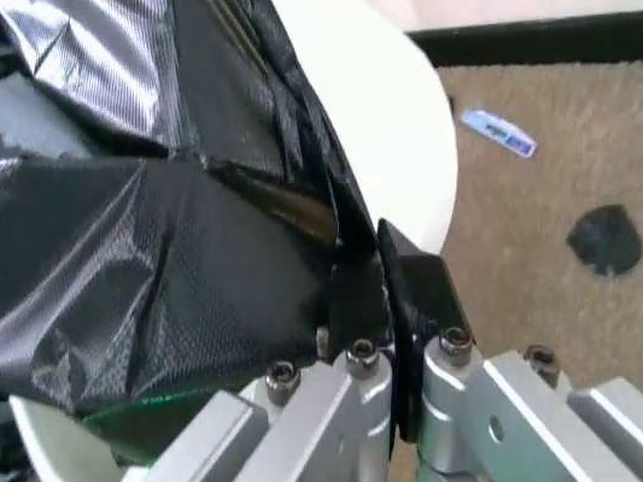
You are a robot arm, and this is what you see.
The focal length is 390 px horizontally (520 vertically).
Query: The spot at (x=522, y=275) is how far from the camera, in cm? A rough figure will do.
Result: approximately 44 centimeters
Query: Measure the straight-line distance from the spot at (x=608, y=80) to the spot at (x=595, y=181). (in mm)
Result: approximately 108 millimeters
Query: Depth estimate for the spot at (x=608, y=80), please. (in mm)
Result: approximately 462 millimeters
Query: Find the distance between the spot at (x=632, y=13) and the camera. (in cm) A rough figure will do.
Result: approximately 43 centimeters
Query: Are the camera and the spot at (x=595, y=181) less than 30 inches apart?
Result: yes
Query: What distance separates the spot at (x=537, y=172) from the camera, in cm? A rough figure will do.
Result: approximately 47 centimeters
